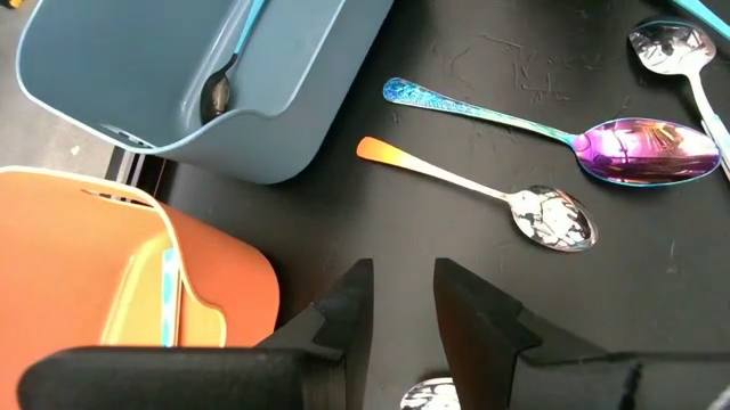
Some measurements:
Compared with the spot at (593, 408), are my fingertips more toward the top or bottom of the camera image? Top
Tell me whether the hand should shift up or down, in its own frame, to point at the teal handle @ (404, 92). up
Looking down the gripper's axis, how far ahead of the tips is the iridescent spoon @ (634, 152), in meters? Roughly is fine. 0.11
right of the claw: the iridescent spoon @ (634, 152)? Yes
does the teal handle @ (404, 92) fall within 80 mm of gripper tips No
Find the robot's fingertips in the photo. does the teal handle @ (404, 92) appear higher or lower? Higher
